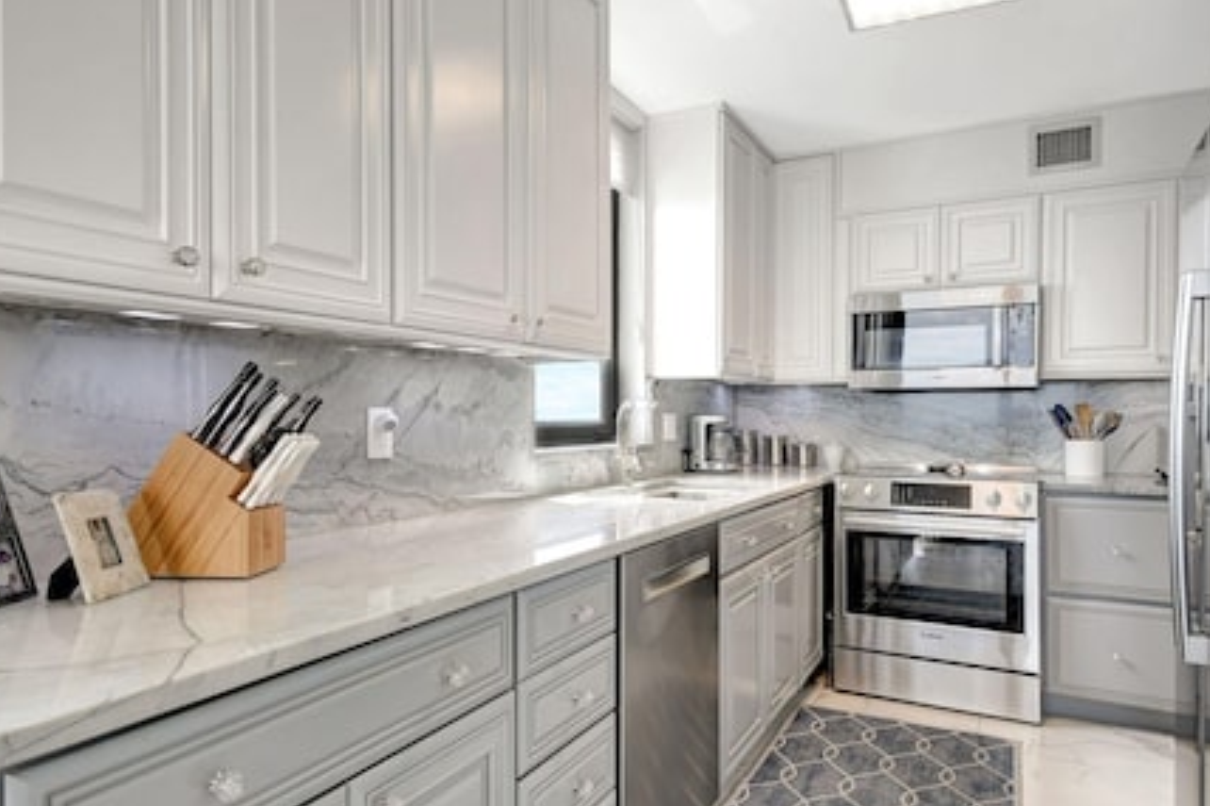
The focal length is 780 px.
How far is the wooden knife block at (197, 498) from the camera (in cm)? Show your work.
Endpoints: (127, 510), (285, 510)
Physical size ≈ 26.2 cm
Apparent size = 285 − 127 = 158 px
Distance from the camera = focal length × physical size ÷ apparent size = 780 × 26.2 ÷ 158 = 129.3 cm
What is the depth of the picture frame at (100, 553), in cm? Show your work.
Endpoints: (83, 489), (117, 597)
Physical size ≈ 17.0 cm
Apparent size = √((117 − 83)² + (597 − 489)²) = 113 px
Distance from the camera = focal length × physical size ÷ apparent size = 780 × 17.0 ÷ 113 = 117.3 cm
